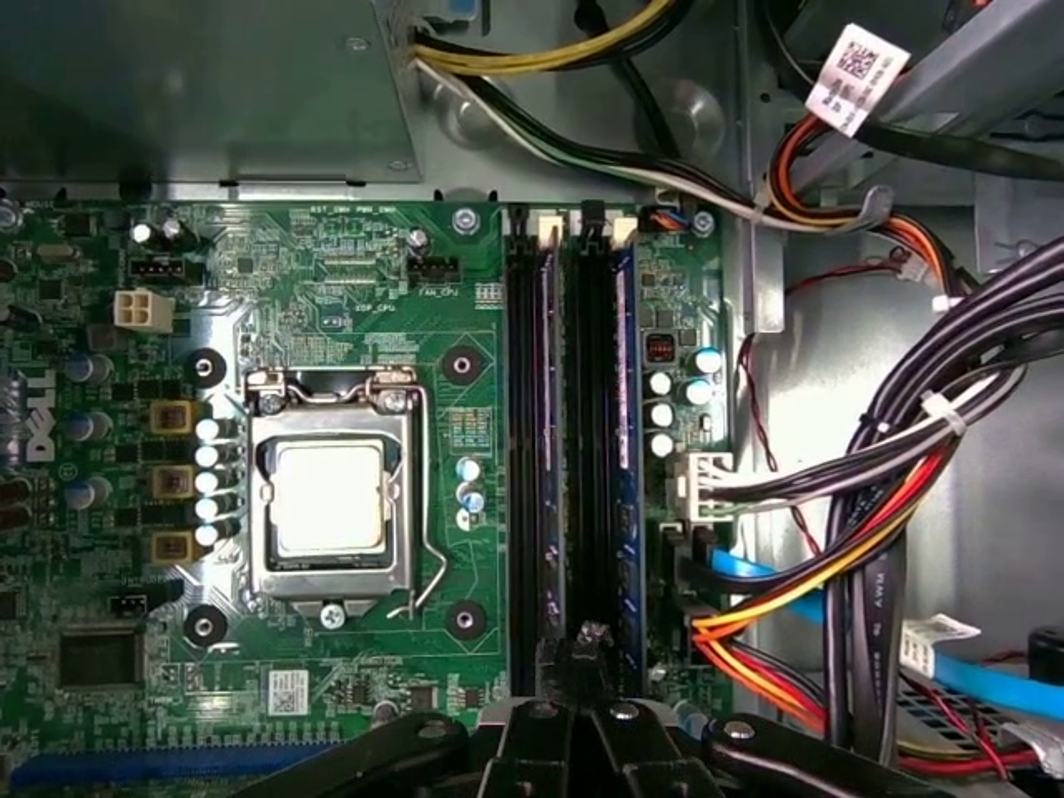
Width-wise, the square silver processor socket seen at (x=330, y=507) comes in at 3.1 centimetres.
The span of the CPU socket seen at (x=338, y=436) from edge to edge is 4.9 centimetres.
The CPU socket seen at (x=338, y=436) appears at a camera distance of 18.9 centimetres.
